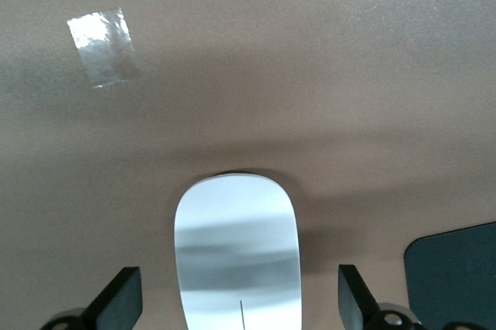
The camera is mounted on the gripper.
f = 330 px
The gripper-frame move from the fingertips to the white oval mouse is 0.1cm to the left, 1.3cm up and 0.4cm back.
